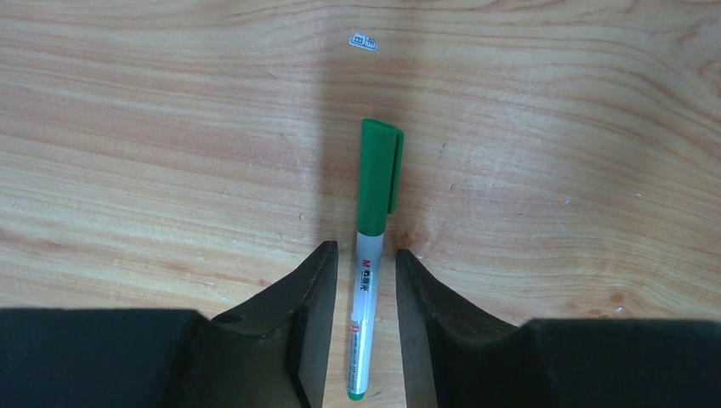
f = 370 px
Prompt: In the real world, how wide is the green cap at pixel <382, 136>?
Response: About 1.4 cm.

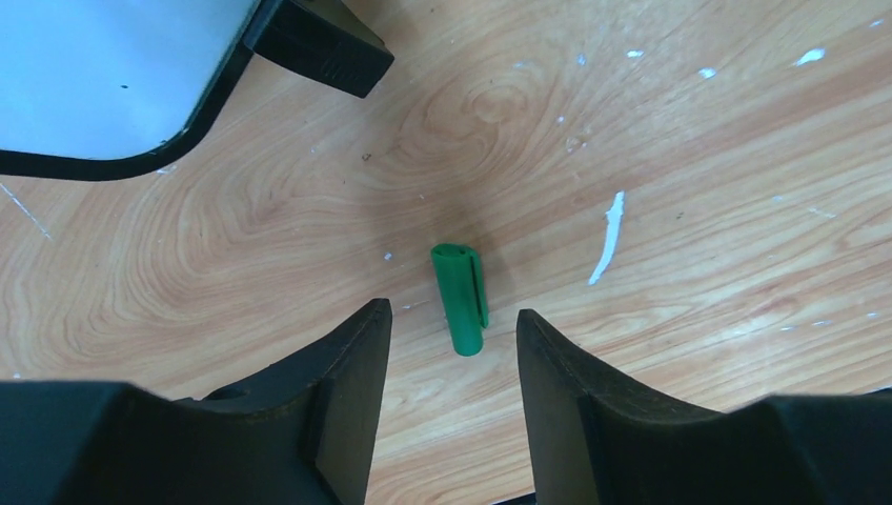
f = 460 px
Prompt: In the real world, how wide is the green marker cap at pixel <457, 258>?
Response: About 1.4 cm.

